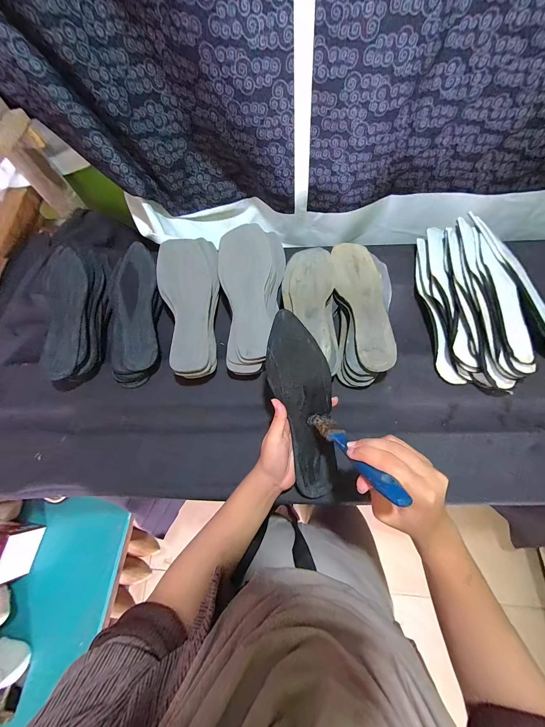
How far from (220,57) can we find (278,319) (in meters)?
0.420

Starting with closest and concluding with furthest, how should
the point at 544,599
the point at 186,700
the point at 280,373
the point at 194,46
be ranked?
the point at 186,700, the point at 280,373, the point at 194,46, the point at 544,599

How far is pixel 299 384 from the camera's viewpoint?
0.351 metres

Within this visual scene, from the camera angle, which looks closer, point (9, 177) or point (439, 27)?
point (439, 27)

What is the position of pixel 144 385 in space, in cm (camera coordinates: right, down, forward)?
(-22.2, 3.8, 46.2)

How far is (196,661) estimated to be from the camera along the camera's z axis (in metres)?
0.200

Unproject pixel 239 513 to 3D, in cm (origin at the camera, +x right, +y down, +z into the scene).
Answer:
(-4.2, 19.2, 34.2)

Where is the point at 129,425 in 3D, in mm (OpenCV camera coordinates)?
(-243, 105, 455)

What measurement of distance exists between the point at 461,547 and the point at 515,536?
1.023 meters

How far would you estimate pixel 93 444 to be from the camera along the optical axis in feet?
1.418

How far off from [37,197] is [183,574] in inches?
35.08

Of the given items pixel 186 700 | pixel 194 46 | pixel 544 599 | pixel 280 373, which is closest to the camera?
pixel 186 700

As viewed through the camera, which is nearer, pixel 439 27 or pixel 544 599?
pixel 439 27

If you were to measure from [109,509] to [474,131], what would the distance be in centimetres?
114.1

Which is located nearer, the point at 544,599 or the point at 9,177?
the point at 9,177

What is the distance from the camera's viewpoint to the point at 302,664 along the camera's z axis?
19.6 cm

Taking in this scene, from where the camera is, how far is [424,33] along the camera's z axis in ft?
1.292

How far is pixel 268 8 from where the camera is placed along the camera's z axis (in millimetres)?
368

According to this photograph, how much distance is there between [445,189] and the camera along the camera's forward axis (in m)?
0.636

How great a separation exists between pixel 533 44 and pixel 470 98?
0.085m

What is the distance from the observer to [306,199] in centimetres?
61.0

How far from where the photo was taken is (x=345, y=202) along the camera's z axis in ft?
2.002

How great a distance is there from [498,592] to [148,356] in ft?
5.191
